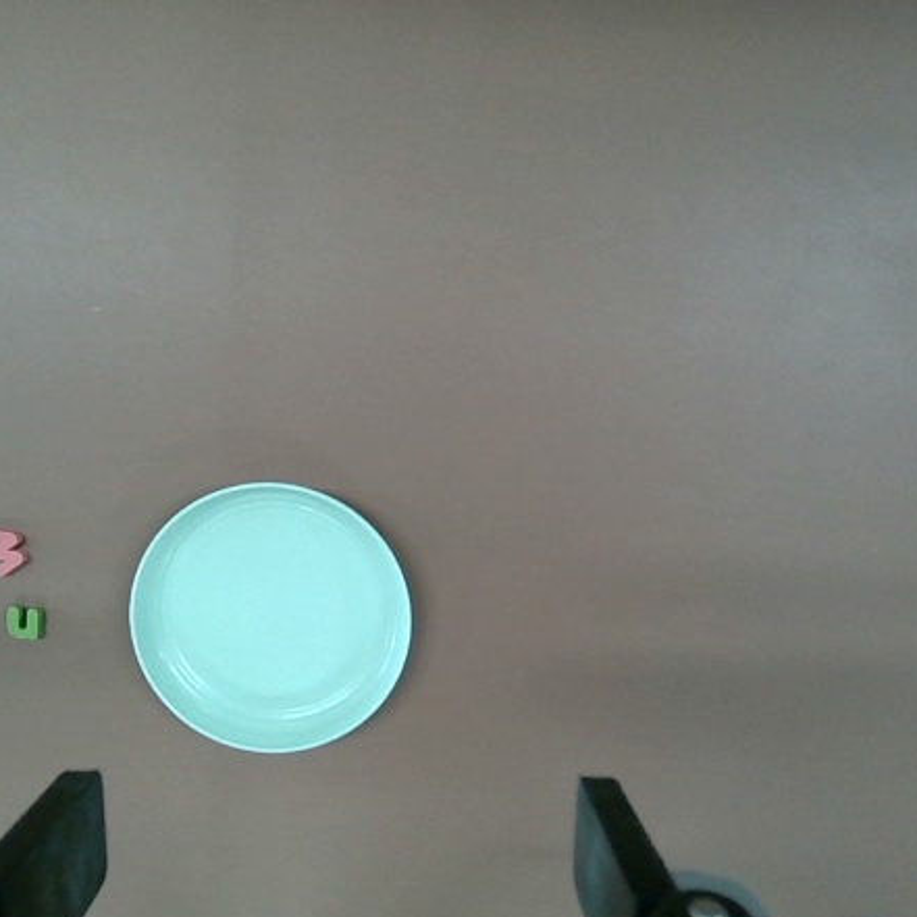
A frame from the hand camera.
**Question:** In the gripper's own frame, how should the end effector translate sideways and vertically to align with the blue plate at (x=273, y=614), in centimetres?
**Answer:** 7.8 left, 7.1 down

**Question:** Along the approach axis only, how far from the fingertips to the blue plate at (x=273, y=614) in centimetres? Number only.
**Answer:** 41.9

